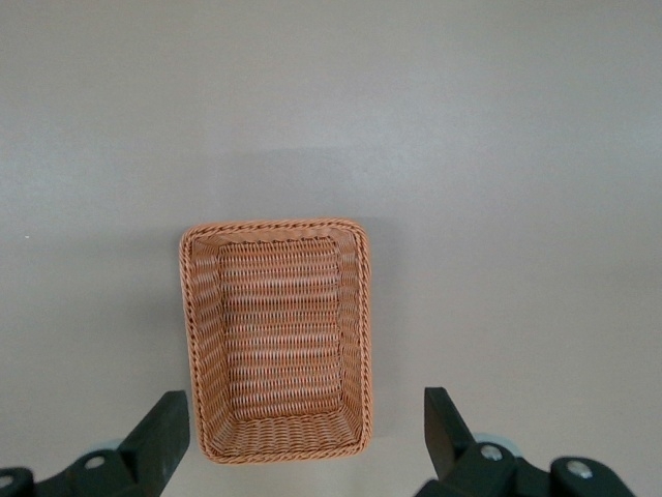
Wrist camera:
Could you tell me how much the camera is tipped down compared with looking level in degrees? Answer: 81
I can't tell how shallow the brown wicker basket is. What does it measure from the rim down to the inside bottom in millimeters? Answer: 53
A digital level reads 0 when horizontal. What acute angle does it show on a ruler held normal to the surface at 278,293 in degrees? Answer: 90
